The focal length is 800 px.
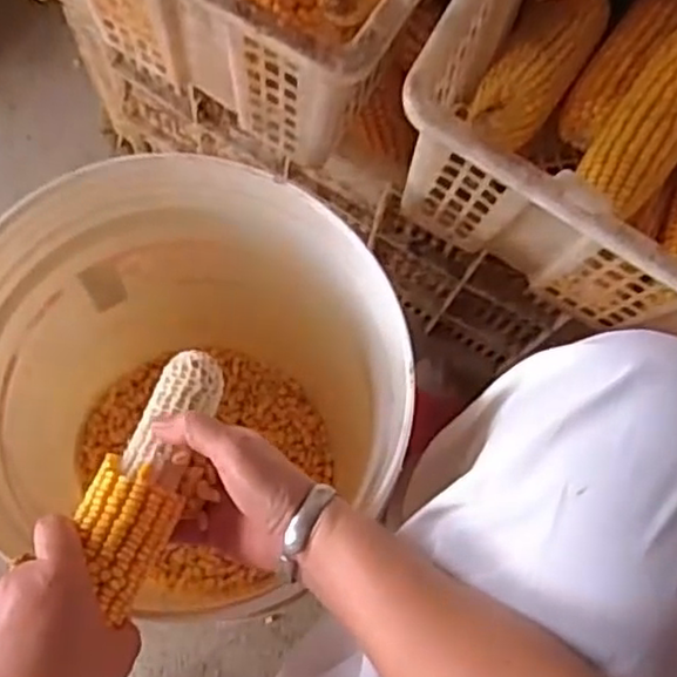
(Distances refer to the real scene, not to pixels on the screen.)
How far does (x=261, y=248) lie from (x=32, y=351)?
19.7 centimetres

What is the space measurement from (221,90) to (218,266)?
0.485 feet

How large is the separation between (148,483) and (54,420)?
31.9cm

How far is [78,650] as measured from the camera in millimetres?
374

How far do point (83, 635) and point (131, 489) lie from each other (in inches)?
3.45

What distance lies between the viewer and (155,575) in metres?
0.747

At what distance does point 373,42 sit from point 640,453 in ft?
0.856

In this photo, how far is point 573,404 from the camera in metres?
0.419

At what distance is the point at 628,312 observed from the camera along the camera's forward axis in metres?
0.569

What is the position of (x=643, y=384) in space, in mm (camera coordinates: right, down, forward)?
(153, 26, 408)

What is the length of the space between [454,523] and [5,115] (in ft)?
2.258

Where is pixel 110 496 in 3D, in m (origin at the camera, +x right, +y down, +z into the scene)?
(-0.128, 0.090, 0.436)

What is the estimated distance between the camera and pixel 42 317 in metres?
0.631

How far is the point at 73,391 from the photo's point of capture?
0.759 metres

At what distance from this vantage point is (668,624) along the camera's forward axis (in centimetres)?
37.9

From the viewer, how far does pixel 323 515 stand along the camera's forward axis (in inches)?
16.66

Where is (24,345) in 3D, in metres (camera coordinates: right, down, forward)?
(-0.240, 0.010, 0.617)

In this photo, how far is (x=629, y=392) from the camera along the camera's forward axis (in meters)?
0.408
